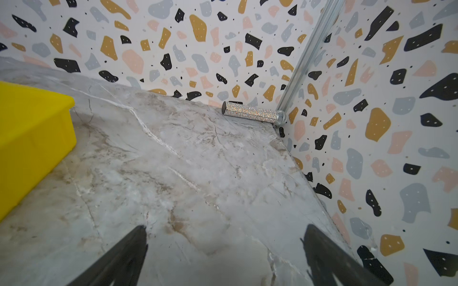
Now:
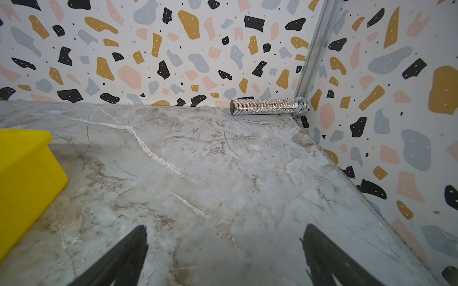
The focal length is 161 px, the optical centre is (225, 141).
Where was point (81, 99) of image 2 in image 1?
[79, 71]
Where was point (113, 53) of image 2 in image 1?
[121, 36]
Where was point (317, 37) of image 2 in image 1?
[301, 64]
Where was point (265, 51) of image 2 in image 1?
[258, 66]
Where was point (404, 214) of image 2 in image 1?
[341, 209]
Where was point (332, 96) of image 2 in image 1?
[305, 114]
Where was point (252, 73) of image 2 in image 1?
[245, 82]
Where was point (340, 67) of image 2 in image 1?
[314, 93]
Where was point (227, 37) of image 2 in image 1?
[228, 47]
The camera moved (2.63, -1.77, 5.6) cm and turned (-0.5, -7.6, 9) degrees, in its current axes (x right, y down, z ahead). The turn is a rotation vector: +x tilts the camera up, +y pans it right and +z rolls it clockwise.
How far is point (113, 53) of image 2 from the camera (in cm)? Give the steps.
In image 1: (121, 36)
Lens distortion: small, but non-square pixels can throw off triangulation
Depth ≈ 40.2 cm
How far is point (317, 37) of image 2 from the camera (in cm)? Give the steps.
In image 1: (301, 64)
Lens distortion: small, but non-square pixels can throw off triangulation
Depth ≈ 41.8 cm
